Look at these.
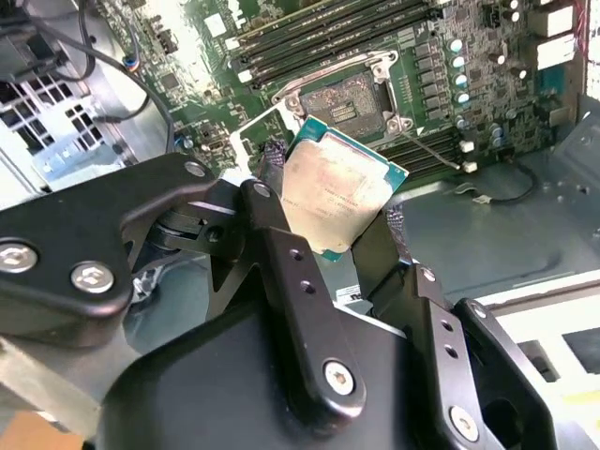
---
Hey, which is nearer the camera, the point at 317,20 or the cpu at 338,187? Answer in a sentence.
Of the two, the point at 317,20 and the cpu at 338,187, the one nearest the camera is the cpu at 338,187.
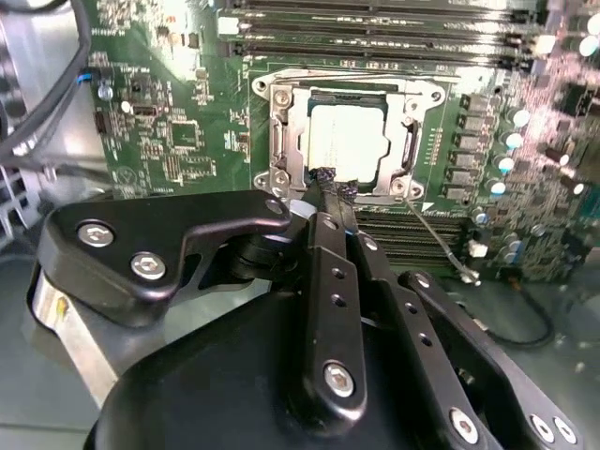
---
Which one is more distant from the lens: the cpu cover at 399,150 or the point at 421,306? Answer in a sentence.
Of the cpu cover at 399,150 and the point at 421,306, the more distant from the viewpoint is the cpu cover at 399,150.
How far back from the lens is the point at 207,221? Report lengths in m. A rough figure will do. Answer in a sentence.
The camera sees the point at 207,221 at a depth of 0.09 m.
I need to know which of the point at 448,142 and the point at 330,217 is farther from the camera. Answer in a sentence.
Seen from the camera, of the point at 448,142 and the point at 330,217 the further one is the point at 448,142.
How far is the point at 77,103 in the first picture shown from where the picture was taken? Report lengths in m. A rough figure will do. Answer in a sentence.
In camera coordinates, the point at 77,103 in the first picture shown has a depth of 0.31 m.
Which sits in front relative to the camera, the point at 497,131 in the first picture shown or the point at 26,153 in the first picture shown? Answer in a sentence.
Of the point at 497,131 in the first picture shown and the point at 26,153 in the first picture shown, the one in front from the camera's view is the point at 26,153 in the first picture shown.
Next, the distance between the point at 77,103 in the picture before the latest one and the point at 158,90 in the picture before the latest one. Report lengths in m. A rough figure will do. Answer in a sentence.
In the real scene, the point at 77,103 in the picture before the latest one and the point at 158,90 in the picture before the latest one are separated by 0.07 m, point to point.
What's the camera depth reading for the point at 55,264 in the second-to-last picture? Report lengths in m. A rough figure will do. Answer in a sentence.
The image puts the point at 55,264 in the second-to-last picture at a depth of 0.06 m.
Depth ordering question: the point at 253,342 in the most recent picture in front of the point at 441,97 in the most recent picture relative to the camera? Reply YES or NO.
YES
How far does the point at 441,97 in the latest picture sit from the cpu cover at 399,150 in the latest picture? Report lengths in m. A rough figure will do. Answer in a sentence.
From the cpu cover at 399,150 in the latest picture to the point at 441,97 in the latest picture it is 0.03 m.
